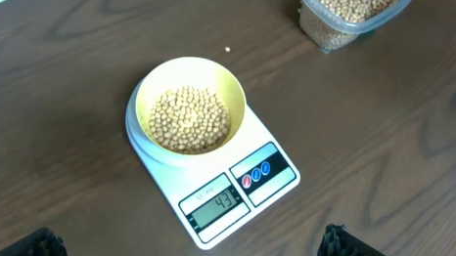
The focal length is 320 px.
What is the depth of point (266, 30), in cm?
49.7
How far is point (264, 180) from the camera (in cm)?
38.5
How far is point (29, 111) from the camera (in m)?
0.423
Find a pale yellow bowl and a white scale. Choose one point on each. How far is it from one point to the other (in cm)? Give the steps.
Pale yellow bowl: pixel (197, 72), depth ≈ 38.0 cm
White scale: pixel (221, 192), depth ≈ 37.5 cm
Gap across the image ≈ 14.6 cm
Depth gap = 38.0 − 37.5 = 0.5 cm
Distance = √(gap across the image² + depth gap²) = √(14.6² + 0.5²) = 14.6 cm
